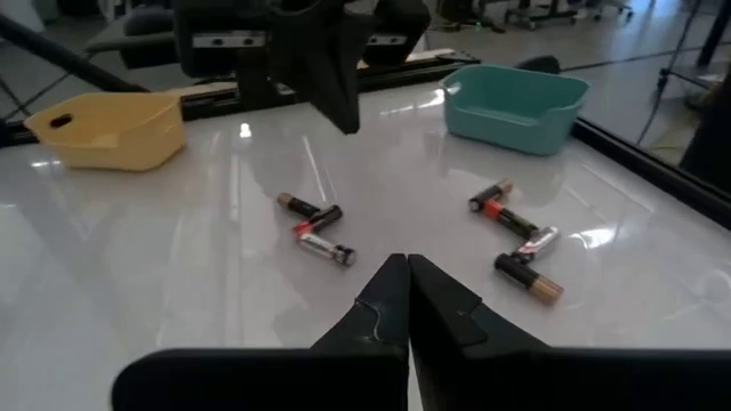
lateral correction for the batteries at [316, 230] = left
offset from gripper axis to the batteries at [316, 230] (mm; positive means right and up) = -56, -77
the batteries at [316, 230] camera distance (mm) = 326
